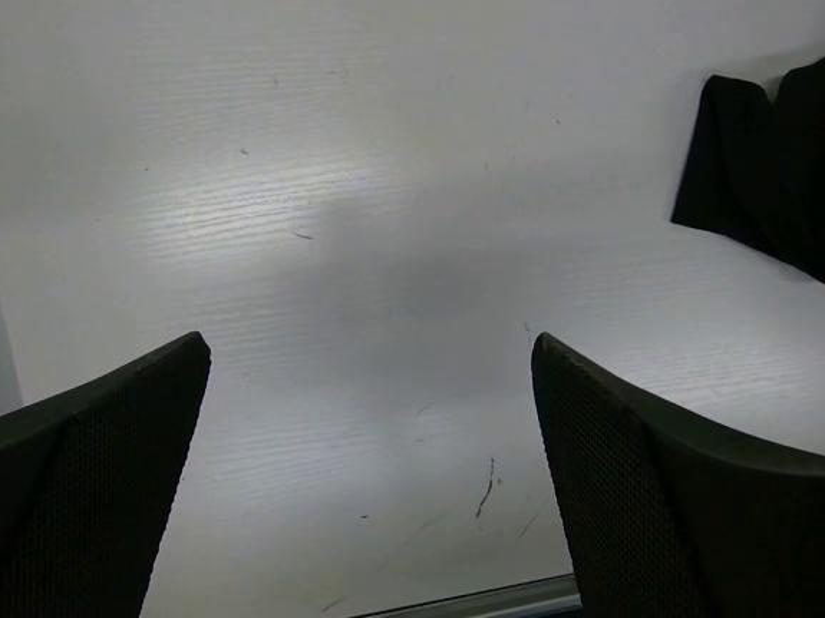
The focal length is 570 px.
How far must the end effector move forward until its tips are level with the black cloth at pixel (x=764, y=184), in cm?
18.6
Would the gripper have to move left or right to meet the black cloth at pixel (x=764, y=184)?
right
